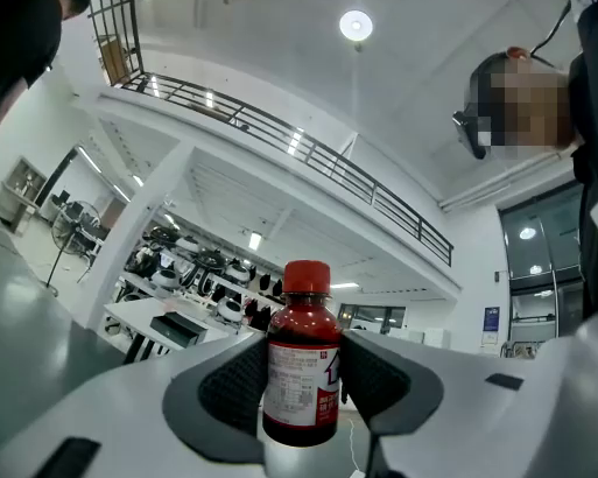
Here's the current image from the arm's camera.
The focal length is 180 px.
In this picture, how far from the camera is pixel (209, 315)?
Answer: 1.62 metres
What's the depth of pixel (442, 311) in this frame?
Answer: 2.83 metres
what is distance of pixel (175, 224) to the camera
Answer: 2.21 metres
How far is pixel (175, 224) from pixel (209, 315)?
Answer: 1.41 metres
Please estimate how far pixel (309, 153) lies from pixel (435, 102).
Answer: 2.58 metres
